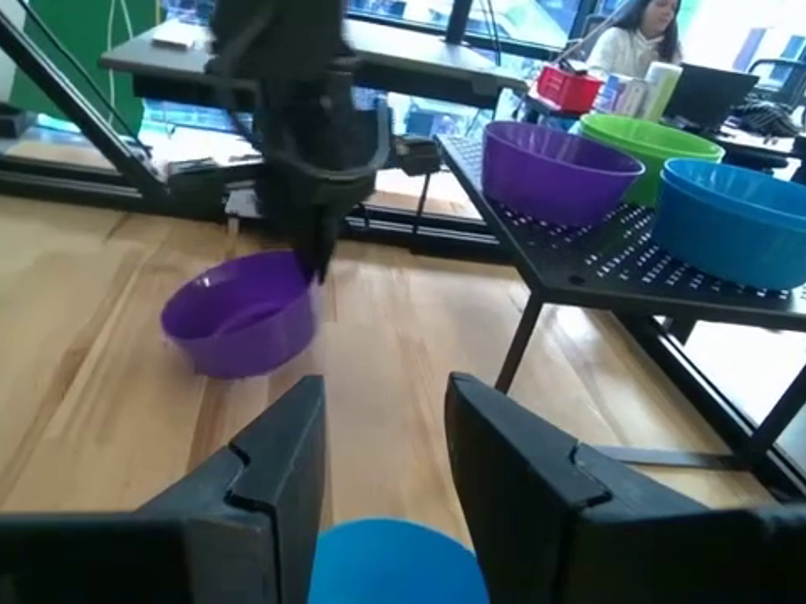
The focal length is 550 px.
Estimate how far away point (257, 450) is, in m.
0.07
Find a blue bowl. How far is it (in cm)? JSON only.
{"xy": [759, 254], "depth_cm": 32.9}
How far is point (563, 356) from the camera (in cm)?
49.7
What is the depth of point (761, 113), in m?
2.43
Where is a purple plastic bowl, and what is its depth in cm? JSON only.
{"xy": [558, 177], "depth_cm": 36.6}
